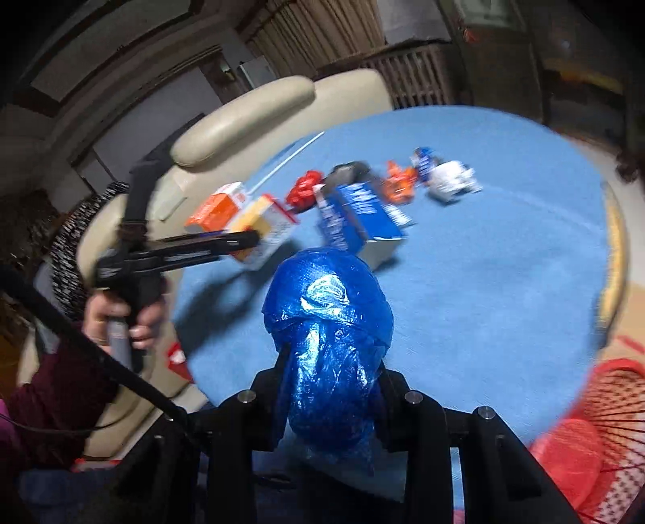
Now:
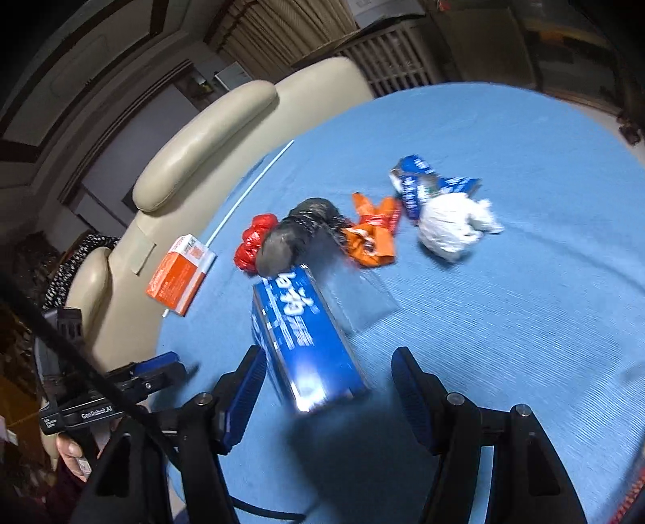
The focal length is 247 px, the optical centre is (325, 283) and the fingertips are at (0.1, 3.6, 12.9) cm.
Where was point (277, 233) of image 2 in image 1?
[340, 168]
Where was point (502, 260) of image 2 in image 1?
[479, 204]
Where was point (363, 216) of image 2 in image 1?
[392, 174]
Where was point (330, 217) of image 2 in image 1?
[369, 173]
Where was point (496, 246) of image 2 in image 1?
[475, 198]
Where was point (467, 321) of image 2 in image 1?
[454, 229]
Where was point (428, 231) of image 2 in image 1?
[434, 182]
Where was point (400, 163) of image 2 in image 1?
[419, 149]
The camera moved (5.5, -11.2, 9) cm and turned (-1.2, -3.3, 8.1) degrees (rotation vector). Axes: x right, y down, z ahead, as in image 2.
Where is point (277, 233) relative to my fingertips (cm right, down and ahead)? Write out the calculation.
Same point in image 1: (340, 168)
Lens distortion: too large to triangulate
Estimated depth ~ 21.1 cm
Right of the camera ~ -4.3 cm
Down from the camera ~ -4.4 cm
From the fingertips = (right, down, depth) - fingertips = (-4.3, -4.4, 21.1) - (0.1, 3.6, 12.9) = (-4.4, -8.0, 8.2) cm
If I closed now, would that point be between the fingertips? no
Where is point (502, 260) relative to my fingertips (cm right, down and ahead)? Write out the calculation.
Same point in image 1: (479, 204)
Lens distortion: too large to triangulate
Estimated depth ~ 14.9 cm
Right of the camera ~ 13.1 cm
Down from the camera ~ -1.7 cm
From the fingertips = (right, down, depth) - fingertips = (13.1, -1.7, 14.9) - (0.1, 3.6, 12.9) = (13.0, -5.3, 2.0) cm
If I closed now, would that point be between the fingertips? no
